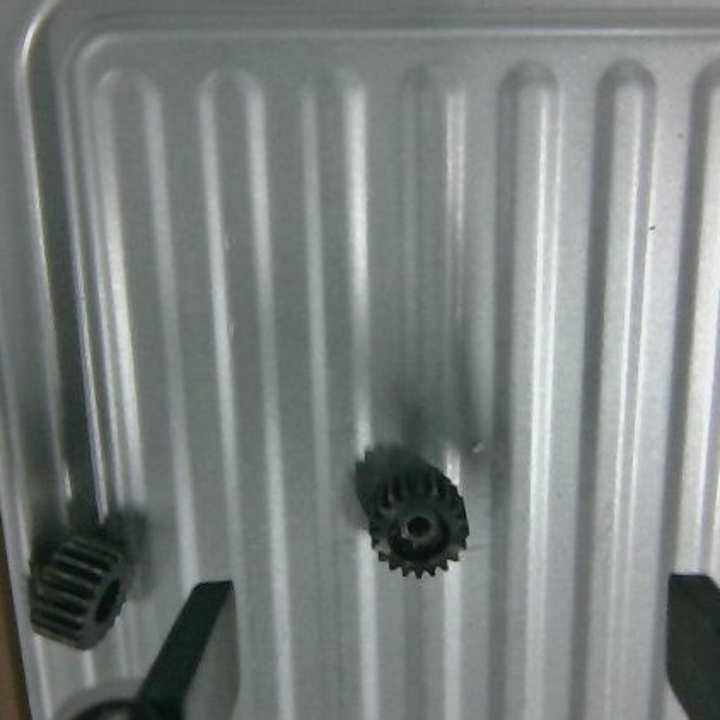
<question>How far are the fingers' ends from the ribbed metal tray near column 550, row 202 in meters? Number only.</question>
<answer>0.086</answer>
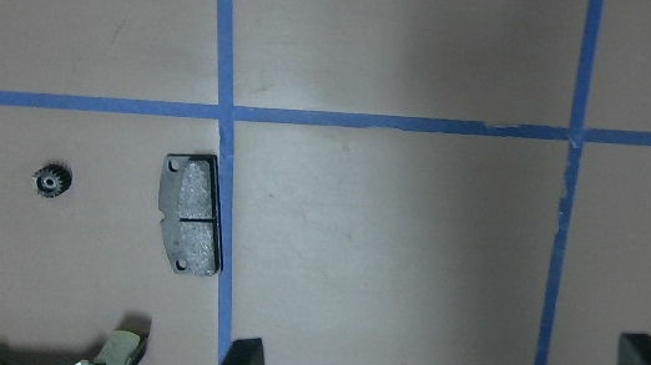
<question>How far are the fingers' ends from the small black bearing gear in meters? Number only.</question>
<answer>0.345</answer>
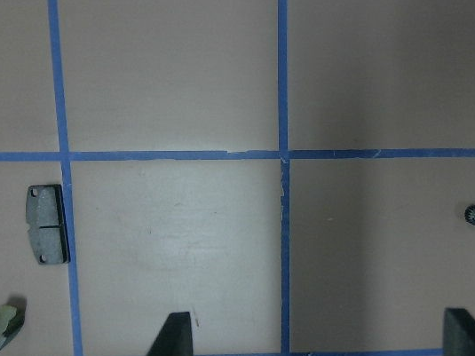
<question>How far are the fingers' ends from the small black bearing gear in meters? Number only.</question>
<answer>0.369</answer>
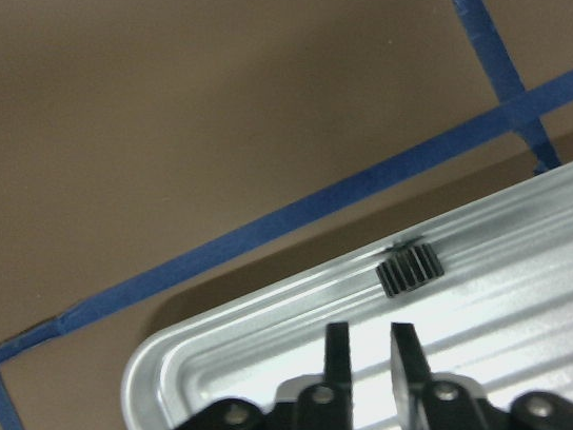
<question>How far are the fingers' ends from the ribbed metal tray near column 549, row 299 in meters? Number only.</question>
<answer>0.069</answer>
